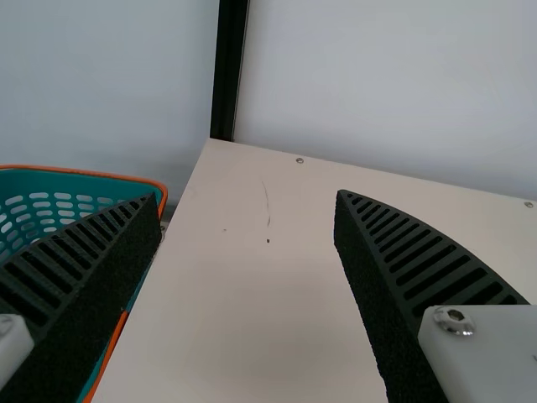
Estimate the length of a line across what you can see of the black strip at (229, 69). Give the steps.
Actual size ~ 4.0 cm
Opposite edges: (215, 68), (240, 70)
Apparent size = sqrt((240 - 215)**2 + (70 - 68)**2) = 25 px
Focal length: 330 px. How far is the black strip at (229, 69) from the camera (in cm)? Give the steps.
Distance = focal length * actual size / apparent size = 330 * 4.0 / 25 = 52.8 cm
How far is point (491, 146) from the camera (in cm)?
62.6
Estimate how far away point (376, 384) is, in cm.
31.4
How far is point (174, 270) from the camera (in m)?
0.369
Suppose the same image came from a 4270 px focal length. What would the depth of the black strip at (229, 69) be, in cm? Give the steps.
Distance = focal length * actual size / apparent size = 4270 * 4.0 / 25 = 683.2 cm
